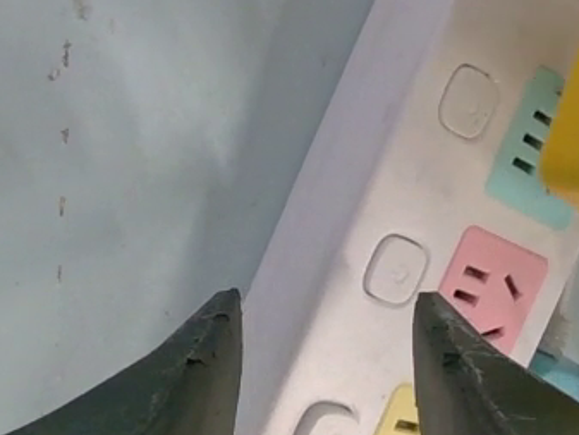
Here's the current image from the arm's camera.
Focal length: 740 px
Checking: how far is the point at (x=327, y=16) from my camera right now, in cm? around 17.7 cm
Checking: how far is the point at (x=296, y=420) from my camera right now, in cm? around 16.6 cm
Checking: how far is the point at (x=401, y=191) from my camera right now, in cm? around 16.2 cm
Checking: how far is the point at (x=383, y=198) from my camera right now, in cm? around 16.1 cm
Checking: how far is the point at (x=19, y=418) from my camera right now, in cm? around 16.7 cm
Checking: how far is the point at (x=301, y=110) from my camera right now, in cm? around 18.0 cm
